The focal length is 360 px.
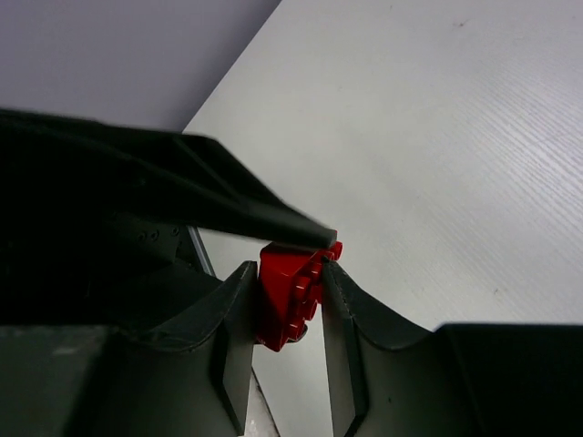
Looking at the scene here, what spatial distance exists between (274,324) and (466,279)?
0.753 feet

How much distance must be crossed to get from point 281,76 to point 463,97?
25.8cm

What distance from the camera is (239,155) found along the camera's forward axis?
52.5cm

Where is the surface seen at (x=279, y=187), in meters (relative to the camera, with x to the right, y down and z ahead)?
(-0.012, -0.038, 0.459)

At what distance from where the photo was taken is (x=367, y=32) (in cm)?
42.7

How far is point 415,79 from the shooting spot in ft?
1.222

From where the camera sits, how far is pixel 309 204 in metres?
0.422

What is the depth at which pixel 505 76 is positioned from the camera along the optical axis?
31.7cm

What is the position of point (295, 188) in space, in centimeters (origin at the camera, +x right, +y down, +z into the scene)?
(0.9, -3.6, 44.1)

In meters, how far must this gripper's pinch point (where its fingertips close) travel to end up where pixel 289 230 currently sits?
0.022

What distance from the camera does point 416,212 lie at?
34.0 cm

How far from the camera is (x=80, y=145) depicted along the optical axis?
101mm

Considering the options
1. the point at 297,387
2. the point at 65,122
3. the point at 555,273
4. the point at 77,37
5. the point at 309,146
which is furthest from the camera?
the point at 77,37

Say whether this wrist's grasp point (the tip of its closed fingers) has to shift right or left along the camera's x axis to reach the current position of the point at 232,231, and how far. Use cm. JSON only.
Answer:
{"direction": "left", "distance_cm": 2.0}

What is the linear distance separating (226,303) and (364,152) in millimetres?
325

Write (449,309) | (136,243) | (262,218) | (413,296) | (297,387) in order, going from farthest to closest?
(297,387), (413,296), (449,309), (136,243), (262,218)

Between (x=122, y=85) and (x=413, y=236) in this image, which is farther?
(x=122, y=85)

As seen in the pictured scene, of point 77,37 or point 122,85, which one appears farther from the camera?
point 122,85

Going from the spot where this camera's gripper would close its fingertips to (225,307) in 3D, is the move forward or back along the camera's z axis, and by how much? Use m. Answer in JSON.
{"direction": "back", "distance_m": 0.056}

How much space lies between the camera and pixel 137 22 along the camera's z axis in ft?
1.765

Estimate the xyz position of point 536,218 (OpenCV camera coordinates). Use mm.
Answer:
(195, 1, 278)

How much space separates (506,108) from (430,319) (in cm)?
19.5

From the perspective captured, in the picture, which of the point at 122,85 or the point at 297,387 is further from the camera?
the point at 122,85

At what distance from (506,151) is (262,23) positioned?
0.483 meters

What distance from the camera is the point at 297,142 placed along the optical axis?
457 millimetres

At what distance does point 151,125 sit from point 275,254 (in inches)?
24.26

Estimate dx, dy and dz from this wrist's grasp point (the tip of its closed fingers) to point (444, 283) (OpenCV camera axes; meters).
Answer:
(0.135, 0.037, 0.160)
